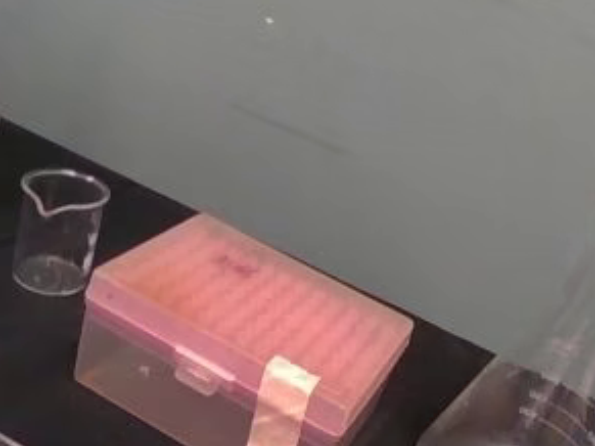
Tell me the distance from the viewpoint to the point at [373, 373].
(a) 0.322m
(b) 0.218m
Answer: a
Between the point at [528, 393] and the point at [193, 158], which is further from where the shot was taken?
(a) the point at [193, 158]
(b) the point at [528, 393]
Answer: a
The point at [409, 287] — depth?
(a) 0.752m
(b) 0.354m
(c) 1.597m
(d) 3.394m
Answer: a
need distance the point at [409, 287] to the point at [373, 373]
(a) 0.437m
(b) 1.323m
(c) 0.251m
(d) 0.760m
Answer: a
